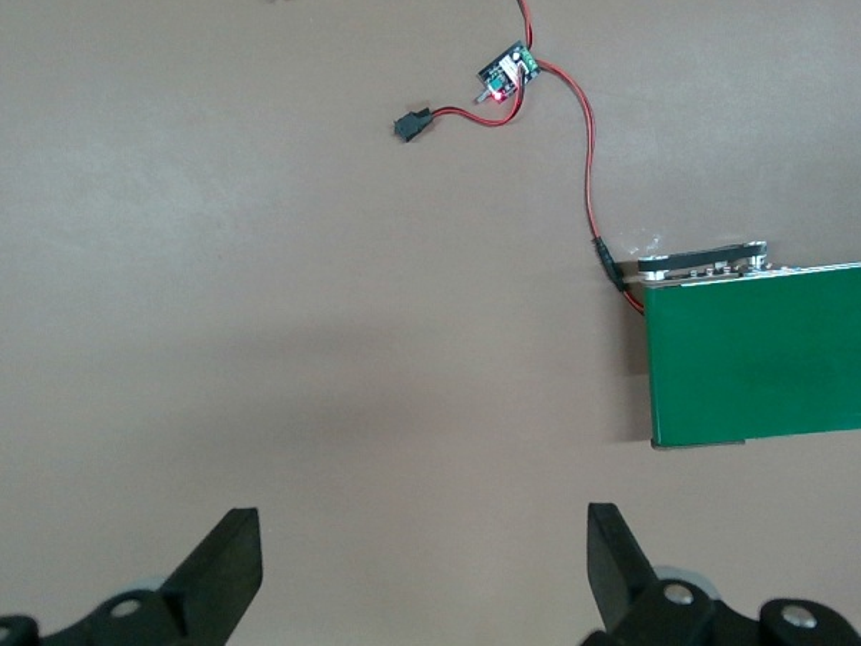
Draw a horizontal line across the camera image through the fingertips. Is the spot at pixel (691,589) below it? Yes.
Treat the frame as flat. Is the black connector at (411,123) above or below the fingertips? Above.
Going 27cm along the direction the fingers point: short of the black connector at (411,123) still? Yes.
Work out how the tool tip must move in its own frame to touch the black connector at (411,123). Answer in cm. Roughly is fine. Left 4cm, up 21cm and forward 39cm.
